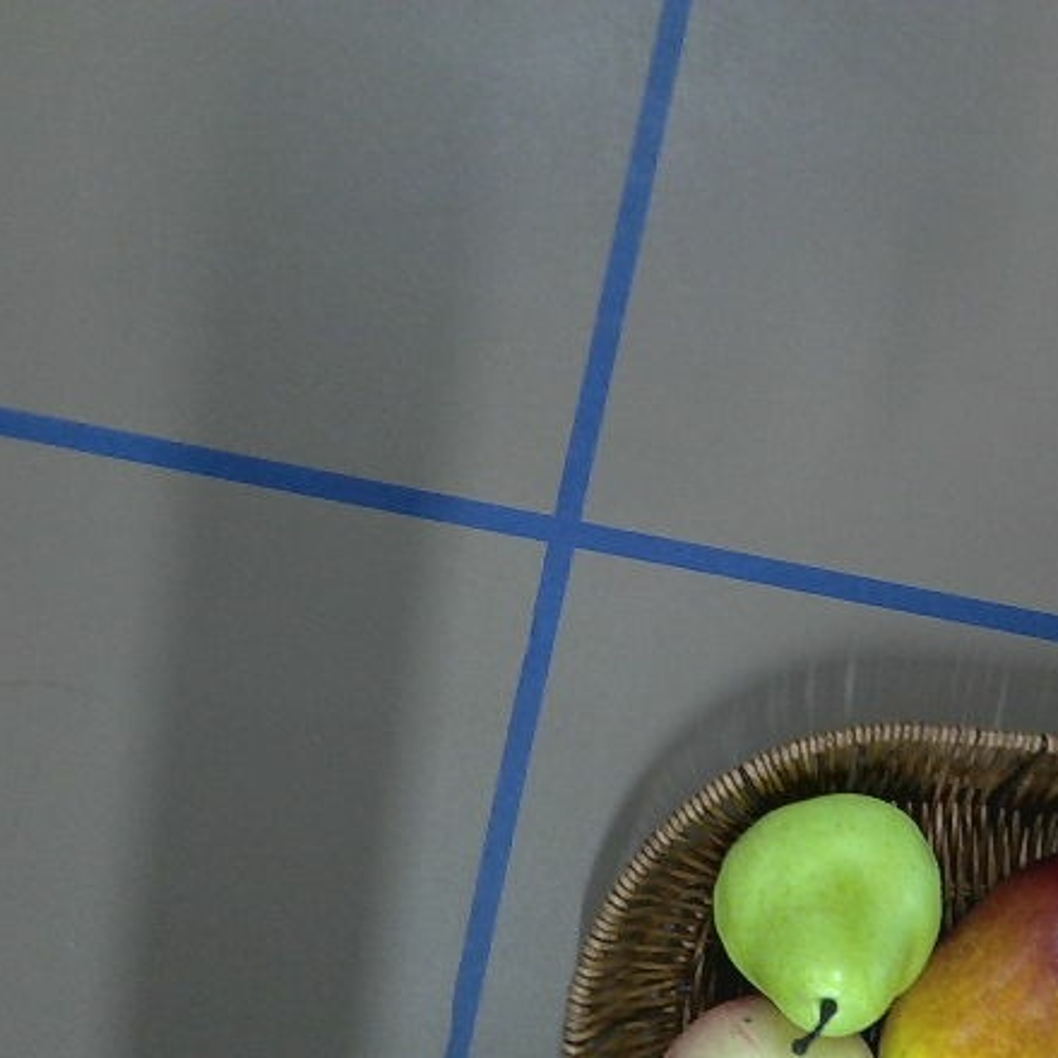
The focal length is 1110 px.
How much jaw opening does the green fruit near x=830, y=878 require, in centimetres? 7.2 centimeters
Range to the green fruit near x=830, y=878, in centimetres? 34.8 centimeters
